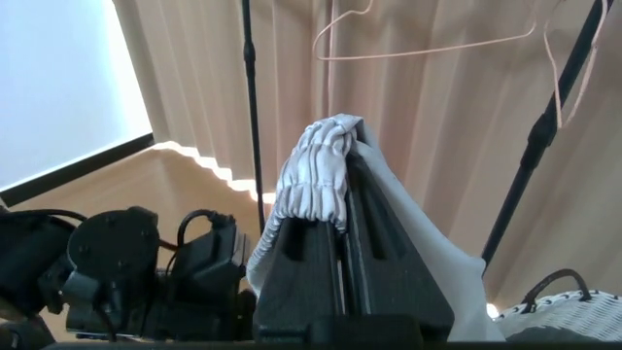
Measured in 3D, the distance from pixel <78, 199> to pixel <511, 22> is 6.6 ft.
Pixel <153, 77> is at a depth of 5.4 ft.
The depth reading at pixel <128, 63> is 5.8 ft.
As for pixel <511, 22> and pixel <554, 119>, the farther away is pixel <511, 22>.
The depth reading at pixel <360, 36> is 3.0 ft.
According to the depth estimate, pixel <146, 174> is 6.1 ft from the camera.
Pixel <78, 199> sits 5.5 ft from the camera.
